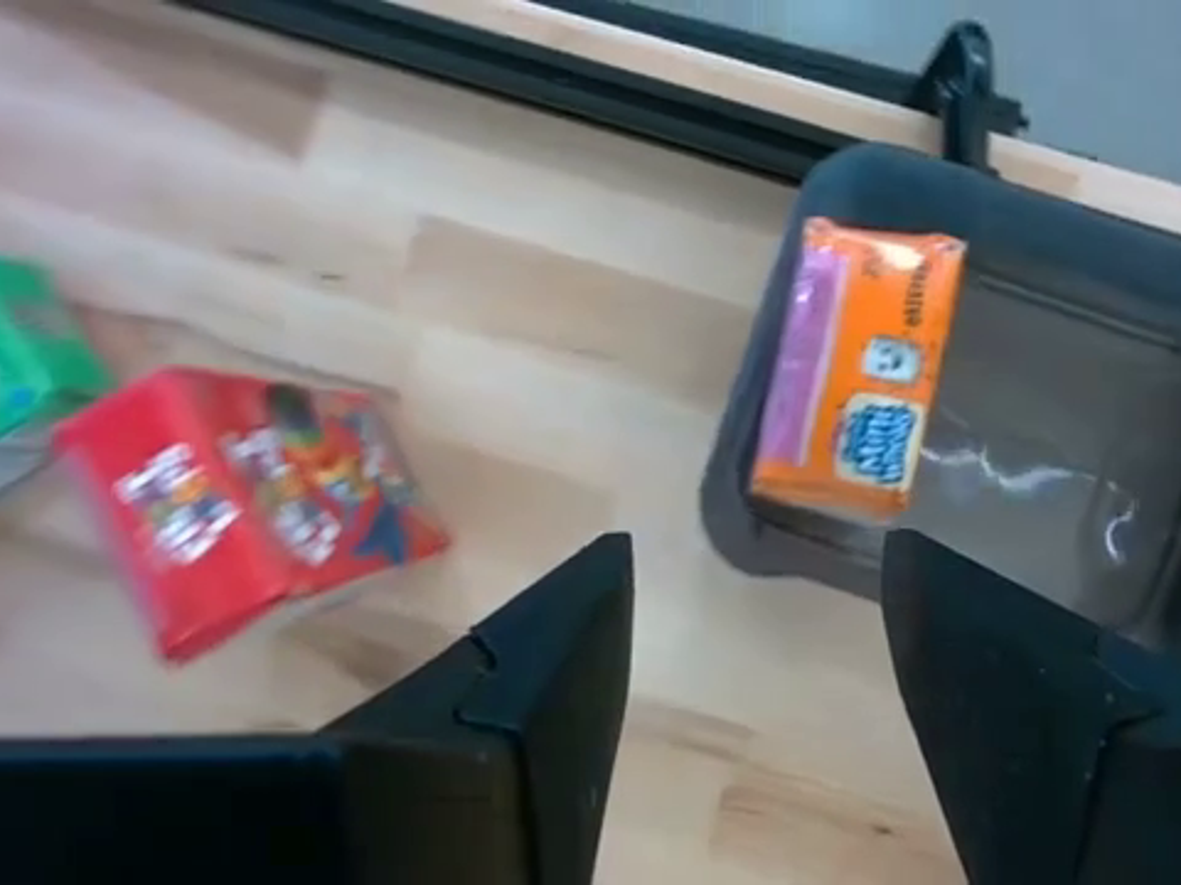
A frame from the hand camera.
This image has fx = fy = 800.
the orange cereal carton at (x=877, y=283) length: 6.9cm
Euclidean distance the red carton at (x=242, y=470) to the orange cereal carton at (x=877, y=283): 17.7cm
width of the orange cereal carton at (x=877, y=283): 3.9cm
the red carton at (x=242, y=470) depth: 21.8cm
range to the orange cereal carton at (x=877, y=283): 19.6cm
